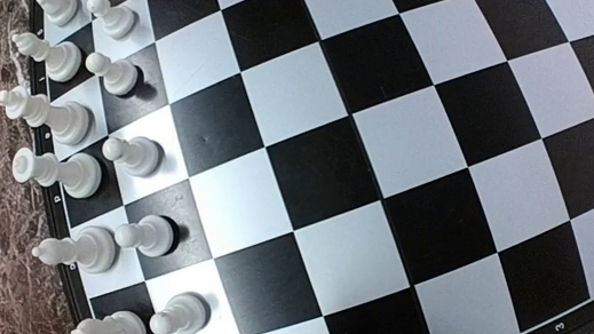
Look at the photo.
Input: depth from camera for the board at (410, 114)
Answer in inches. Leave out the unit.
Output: 5.2
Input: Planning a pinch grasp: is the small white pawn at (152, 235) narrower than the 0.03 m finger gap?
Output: yes
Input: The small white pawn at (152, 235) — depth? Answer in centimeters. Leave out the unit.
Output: 13.3
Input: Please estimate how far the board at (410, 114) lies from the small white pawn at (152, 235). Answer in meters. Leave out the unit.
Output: 0.101
